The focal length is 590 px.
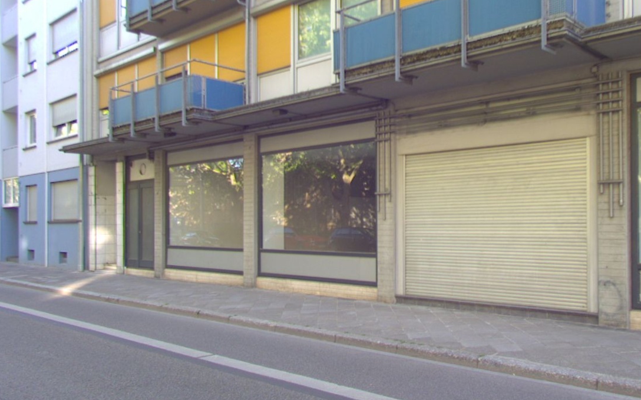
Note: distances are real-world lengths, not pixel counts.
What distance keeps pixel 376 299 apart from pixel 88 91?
13.1m

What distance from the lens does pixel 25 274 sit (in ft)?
65.5

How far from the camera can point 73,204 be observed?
20522 mm

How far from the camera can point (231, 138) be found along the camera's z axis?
13958mm

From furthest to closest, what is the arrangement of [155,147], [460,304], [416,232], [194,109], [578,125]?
[155,147]
[194,109]
[416,232]
[460,304]
[578,125]

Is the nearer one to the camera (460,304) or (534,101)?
(534,101)

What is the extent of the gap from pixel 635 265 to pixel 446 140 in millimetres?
3526

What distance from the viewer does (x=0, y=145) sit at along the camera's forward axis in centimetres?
2593

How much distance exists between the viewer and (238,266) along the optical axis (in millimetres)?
13809

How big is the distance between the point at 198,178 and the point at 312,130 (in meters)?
5.93

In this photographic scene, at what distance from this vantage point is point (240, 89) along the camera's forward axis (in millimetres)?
13407

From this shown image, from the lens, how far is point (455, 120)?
9.47 metres

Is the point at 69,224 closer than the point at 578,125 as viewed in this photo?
No

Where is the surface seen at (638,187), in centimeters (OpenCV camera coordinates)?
(424, -16, 750)

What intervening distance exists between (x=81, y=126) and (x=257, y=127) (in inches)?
341

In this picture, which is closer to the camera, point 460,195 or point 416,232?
point 460,195

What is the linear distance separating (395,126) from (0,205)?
21.3 meters

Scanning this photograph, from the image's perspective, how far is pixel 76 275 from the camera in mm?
18676

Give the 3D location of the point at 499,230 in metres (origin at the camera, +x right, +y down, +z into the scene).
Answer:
(2.79, 0.47, 8.95)

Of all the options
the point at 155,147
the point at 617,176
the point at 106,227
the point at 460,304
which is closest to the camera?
the point at 617,176

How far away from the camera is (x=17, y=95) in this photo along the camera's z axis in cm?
2429

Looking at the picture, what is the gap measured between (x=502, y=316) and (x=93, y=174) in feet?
47.6

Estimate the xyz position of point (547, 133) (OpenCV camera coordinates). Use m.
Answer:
(3.33, -0.95, 8.42)
